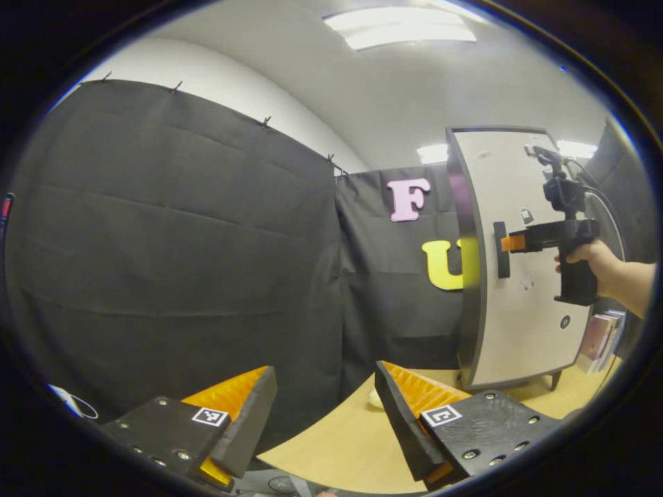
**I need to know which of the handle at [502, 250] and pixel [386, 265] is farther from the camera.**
pixel [386, 265]

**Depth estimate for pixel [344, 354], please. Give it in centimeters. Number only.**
118.3

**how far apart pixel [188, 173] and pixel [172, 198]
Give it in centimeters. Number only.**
14.3

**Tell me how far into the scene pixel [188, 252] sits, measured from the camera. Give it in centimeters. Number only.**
64.3

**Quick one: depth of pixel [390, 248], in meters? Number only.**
1.330

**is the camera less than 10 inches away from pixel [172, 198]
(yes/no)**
no

